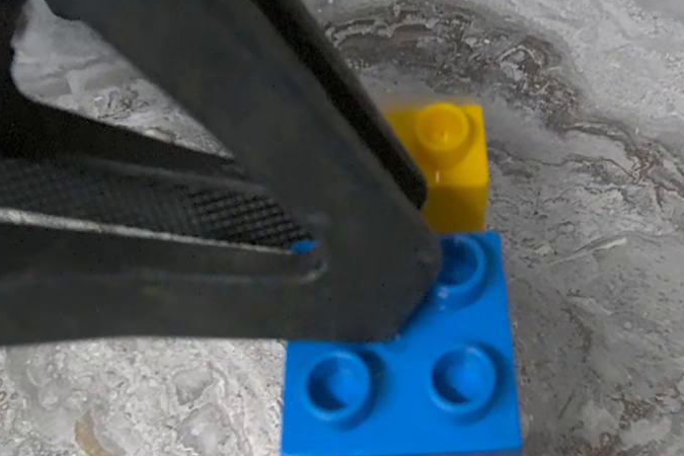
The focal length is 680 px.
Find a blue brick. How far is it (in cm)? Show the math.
Location: (403, 414)
Edge pixels: (284, 394), (514, 373)
Size in the image = √((514 - 284)² + (394 - 373)²) = 231 px
Actual size ≈ 3.0 cm
Depth = focal length × actual size / size in the image = 680 × 3.0 / 231 = 8.8 cm
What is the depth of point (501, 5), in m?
0.303
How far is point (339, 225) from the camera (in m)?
0.078
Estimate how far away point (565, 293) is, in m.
0.247
